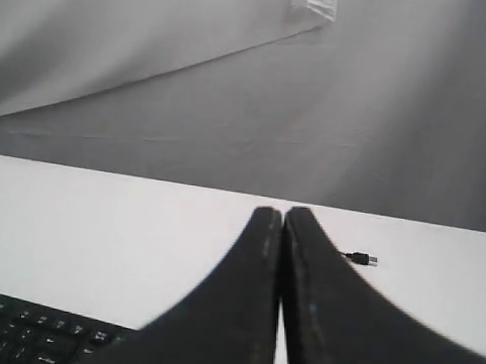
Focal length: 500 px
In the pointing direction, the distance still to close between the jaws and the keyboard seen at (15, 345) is 25.3 cm.
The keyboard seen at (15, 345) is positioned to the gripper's left.
